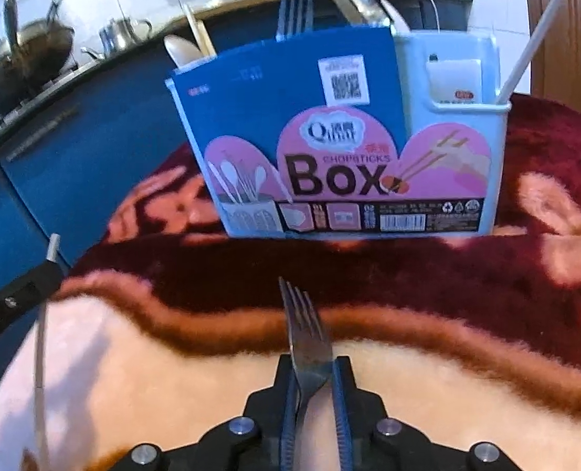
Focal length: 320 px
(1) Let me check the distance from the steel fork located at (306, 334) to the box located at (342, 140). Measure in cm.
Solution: 9.3 centimeters
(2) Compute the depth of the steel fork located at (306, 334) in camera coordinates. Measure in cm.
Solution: 12.8 centimeters
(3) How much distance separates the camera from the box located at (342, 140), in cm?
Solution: 15.2 centimeters
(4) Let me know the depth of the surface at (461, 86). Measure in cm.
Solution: 16.7 centimeters
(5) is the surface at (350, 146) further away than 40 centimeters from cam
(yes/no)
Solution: no
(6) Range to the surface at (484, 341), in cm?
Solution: 11.3 centimeters
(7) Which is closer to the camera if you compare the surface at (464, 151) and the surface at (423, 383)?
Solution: the surface at (423, 383)
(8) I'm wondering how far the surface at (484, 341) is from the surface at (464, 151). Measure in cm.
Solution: 9.2 centimeters
